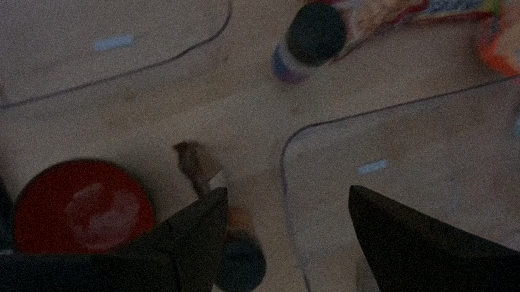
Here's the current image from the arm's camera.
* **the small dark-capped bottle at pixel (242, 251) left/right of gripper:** Left
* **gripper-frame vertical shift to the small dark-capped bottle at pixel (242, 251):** Down 89 mm
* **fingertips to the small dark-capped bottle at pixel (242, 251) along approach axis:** 67 mm
